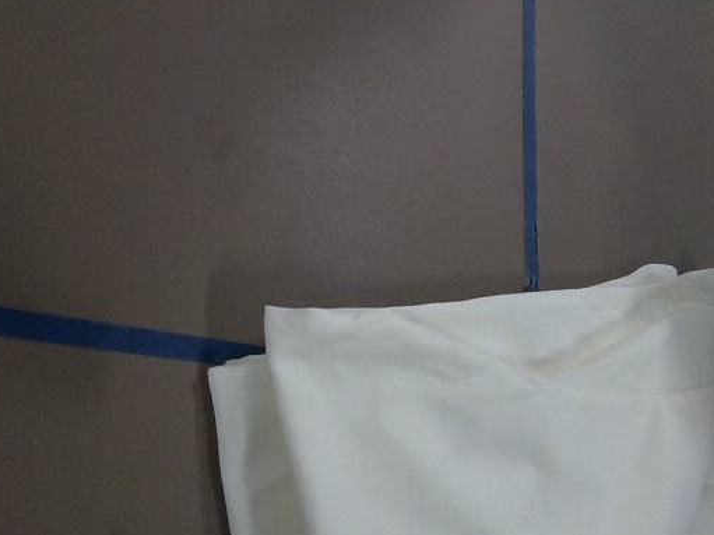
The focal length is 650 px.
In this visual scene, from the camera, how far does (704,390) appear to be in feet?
1.268

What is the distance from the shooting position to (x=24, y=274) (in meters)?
0.230

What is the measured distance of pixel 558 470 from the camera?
0.319m

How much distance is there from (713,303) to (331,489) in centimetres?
28.7

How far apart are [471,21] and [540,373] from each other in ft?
0.652

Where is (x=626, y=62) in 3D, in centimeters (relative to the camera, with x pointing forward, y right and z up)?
(43.5, 17.9, 13.7)

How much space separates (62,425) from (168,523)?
5.3cm

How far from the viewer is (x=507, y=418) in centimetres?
30.7

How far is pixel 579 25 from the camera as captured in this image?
1.373ft

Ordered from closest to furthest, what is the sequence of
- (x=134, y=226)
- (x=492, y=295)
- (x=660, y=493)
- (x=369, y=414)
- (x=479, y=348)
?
1. (x=134, y=226)
2. (x=369, y=414)
3. (x=479, y=348)
4. (x=492, y=295)
5. (x=660, y=493)

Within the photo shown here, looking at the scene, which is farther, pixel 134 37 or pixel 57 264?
pixel 134 37

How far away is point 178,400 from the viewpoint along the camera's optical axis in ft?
0.811

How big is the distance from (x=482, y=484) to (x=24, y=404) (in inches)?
7.57

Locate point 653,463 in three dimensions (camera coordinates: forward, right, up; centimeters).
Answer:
(36.2, 16.2, -10.7)

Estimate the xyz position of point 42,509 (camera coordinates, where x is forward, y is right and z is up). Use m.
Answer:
(0.219, -0.107, -0.082)

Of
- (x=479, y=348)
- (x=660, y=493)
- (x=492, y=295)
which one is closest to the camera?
(x=479, y=348)

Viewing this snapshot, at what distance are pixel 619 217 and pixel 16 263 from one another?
33.1 cm

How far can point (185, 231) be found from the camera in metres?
0.262

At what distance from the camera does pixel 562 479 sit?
0.320 m

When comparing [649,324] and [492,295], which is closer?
[492,295]

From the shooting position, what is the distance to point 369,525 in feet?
0.860

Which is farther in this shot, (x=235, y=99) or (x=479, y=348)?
(x=479, y=348)

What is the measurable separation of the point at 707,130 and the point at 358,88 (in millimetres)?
289
